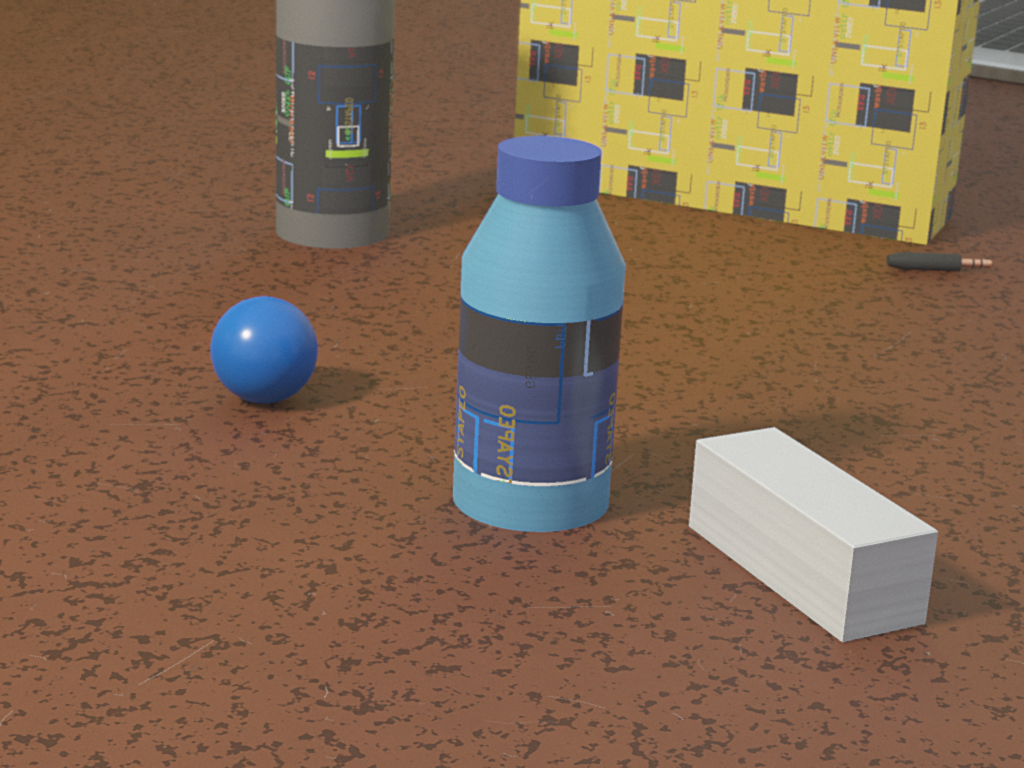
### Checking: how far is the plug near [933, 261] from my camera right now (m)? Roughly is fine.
Roughly 0.84 metres

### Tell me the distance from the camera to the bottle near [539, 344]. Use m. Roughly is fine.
Roughly 0.56 metres

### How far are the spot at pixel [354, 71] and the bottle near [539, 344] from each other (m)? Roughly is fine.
Roughly 0.29 metres

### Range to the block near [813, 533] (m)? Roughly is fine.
Roughly 0.53 metres

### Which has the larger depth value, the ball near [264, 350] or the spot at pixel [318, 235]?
The spot at pixel [318, 235]

